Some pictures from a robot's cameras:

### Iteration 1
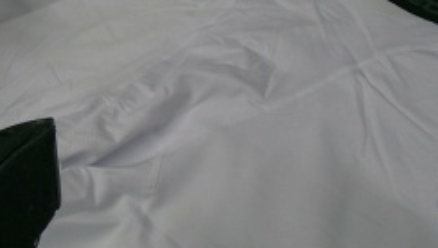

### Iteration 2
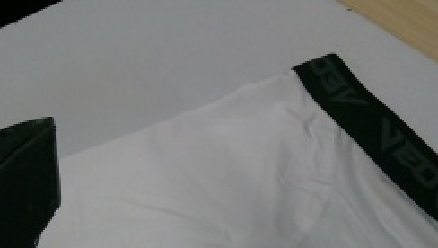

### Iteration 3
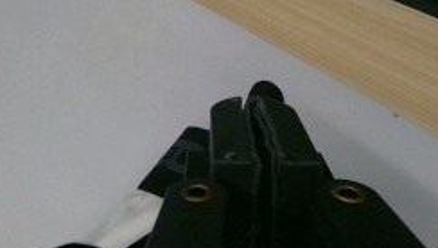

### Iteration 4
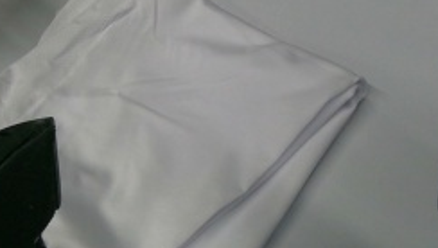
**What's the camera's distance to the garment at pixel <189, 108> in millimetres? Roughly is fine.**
About 228 millimetres

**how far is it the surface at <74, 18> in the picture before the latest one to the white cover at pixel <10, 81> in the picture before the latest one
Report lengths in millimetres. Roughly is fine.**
About 67 millimetres

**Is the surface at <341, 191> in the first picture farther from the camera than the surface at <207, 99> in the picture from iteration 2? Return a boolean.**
False

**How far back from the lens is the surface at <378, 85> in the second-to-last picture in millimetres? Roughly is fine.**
About 251 millimetres

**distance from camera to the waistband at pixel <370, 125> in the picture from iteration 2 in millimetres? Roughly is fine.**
About 260 millimetres

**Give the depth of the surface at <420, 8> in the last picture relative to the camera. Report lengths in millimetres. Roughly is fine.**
About 227 millimetres

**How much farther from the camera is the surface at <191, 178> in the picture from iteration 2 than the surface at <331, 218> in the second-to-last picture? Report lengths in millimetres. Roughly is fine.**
189 millimetres

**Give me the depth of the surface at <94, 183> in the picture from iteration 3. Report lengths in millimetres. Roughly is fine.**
About 215 millimetres

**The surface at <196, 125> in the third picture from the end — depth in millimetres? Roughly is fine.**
About 280 millimetres

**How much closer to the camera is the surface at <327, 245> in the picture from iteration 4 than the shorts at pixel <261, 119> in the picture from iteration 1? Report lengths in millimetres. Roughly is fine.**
84 millimetres

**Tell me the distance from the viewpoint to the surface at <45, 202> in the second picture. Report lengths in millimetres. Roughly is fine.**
About 79 millimetres

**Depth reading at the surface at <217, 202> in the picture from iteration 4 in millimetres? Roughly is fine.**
About 194 millimetres

